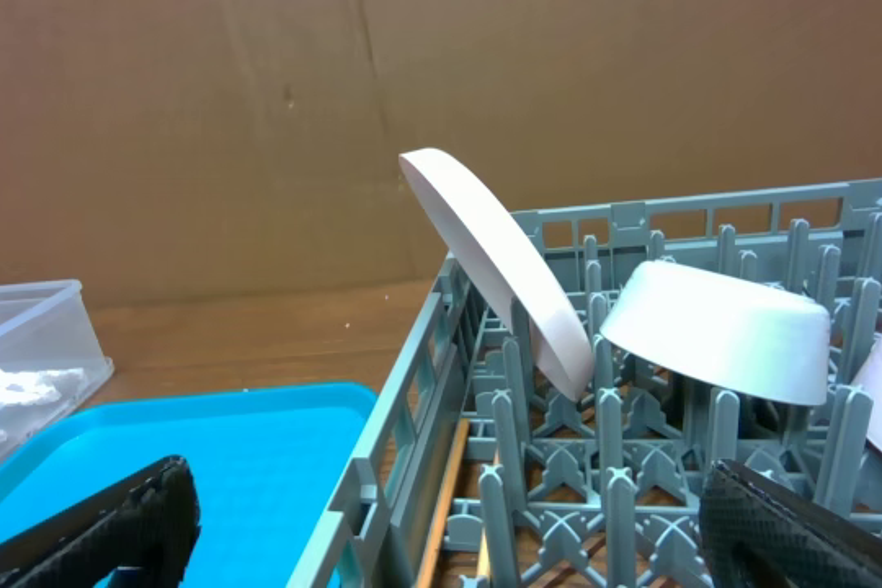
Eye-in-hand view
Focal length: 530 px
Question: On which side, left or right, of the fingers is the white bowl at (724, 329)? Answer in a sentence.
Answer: The white bowl at (724, 329) is positioned to the gripper's right.

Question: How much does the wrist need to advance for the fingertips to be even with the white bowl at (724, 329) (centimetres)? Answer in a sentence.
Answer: Counting only the direction the gripper points, the white bowl at (724, 329) is ahead of the jaw tips by 14.8 centimetres.

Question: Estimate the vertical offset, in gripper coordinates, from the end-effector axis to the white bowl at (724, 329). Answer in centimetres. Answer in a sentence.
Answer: The up/down offset of the white bowl at (724, 329) from the tool axis, in the end effector's frame, is 4.8 centimetres down.

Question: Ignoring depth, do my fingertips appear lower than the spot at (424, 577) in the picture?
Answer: No.

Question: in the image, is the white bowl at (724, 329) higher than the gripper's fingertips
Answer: Yes.

